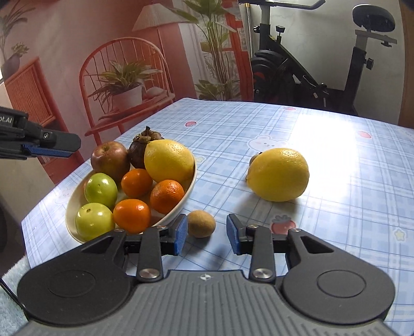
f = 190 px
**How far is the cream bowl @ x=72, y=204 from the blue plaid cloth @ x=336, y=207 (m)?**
Close to 0.299 metres.

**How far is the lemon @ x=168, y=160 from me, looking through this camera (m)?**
It's roughly 0.198 metres from the lens.

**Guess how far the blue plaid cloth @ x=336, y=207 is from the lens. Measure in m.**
Roughly 0.152 metres from the viewpoint.

